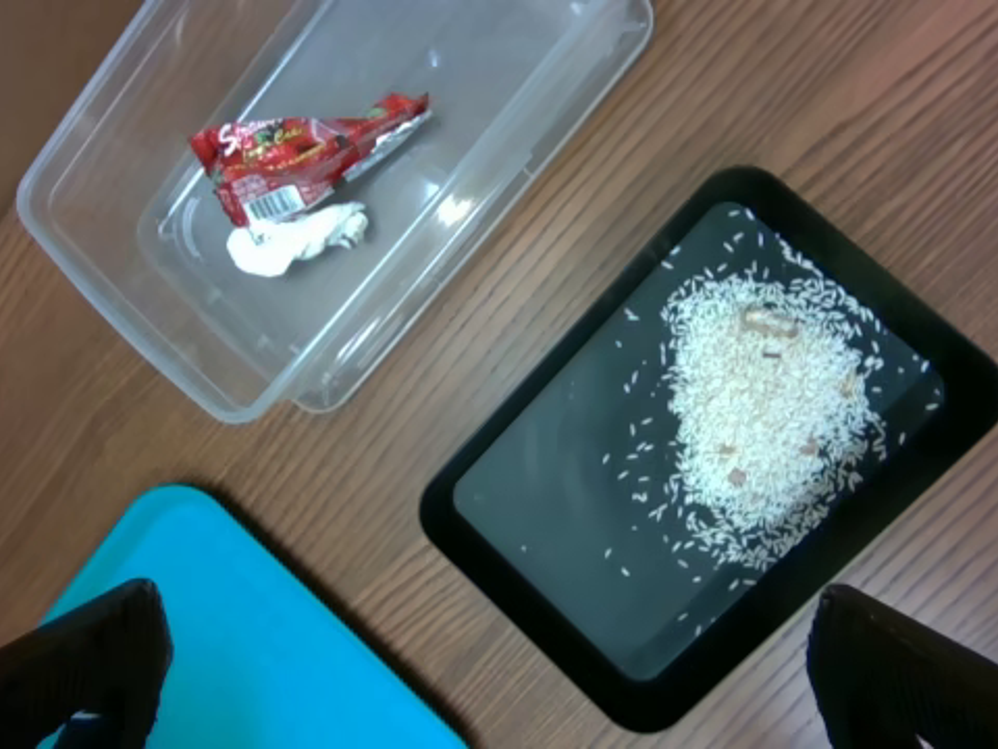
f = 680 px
How far sideways must you move the gripper to be aligned with the black tray at (x=645, y=633)?
10 cm to the right
From the fingertips, how far forward (along the gripper axis) is the black tray at (x=645, y=633)?
23 cm
